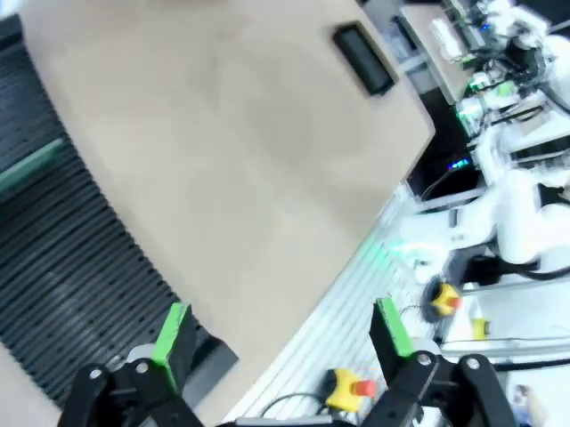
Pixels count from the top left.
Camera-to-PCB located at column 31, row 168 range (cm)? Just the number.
23.0
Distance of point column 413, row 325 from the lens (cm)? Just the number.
85.6
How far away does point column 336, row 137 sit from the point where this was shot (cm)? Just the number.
56.8
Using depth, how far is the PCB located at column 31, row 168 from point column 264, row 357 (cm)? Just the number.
34.2
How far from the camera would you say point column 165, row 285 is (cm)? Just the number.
30.9
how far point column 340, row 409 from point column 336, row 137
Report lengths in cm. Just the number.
55.1
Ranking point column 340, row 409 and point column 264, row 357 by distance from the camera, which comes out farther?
point column 340, row 409
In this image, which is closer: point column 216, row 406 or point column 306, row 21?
point column 216, row 406
